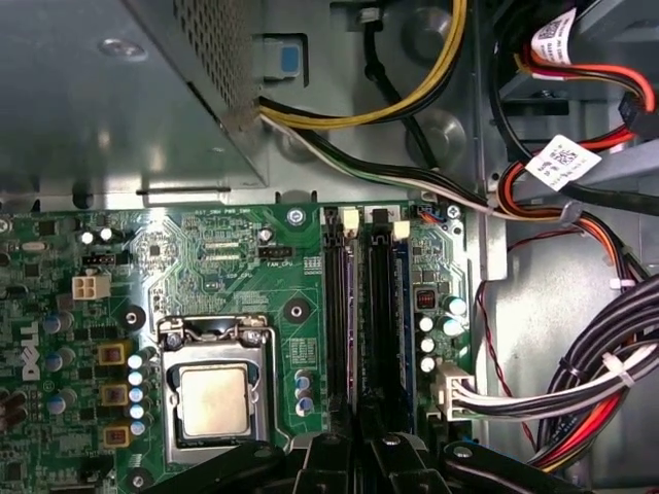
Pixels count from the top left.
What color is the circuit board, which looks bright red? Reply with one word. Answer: Green
Let me check the distance from the green motherboard near [206, 257] to the processor socket near [214, 395]. Answer: 6.2 cm
The surface at [208, 230] is how far from the camera? Answer: 18.6 cm
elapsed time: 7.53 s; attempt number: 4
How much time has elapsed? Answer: The elapsed time is 7.53 s.
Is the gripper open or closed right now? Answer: It looks closed.
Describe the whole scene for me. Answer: The inside of a Dell desktop computer is seen from above, with a circuit board holding a processor and memory modules. A metal box with a perforated side is at the upper left, and bundles of colored cables run along the right side. Black gripper parts reach in from the bottom edge.
Range to the surface at [304, 326]? Answer: 18.8 cm
